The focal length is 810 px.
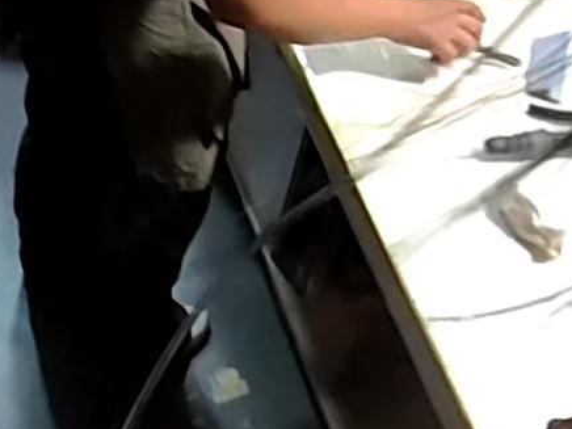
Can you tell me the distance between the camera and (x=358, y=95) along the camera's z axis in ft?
3.192

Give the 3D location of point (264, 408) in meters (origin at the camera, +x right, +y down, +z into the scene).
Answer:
(-0.043, 0.362, 1.551)

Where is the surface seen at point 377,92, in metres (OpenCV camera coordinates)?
(0.107, -0.146, 0.981)

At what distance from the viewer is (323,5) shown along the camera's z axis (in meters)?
0.836

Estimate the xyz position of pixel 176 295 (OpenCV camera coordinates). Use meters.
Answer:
(-0.216, 0.159, 1.591)

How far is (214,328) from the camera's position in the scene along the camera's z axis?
5.191 feet

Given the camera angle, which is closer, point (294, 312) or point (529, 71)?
point (529, 71)

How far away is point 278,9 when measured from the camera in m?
0.810

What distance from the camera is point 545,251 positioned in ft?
2.757

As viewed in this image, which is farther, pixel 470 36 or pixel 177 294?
pixel 177 294

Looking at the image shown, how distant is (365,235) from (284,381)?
2.590ft

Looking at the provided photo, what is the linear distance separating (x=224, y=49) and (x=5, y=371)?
31.57 inches

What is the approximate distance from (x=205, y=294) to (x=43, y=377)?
344 mm

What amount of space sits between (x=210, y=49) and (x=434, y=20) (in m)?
0.260

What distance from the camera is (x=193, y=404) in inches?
59.51

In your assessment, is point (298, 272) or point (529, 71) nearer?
point (529, 71)

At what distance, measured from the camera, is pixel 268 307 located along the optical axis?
1650 millimetres

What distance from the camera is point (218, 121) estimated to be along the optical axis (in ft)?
3.449

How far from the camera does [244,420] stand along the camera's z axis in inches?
60.25

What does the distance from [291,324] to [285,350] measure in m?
0.063

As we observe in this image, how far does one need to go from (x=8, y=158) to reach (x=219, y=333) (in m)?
0.709
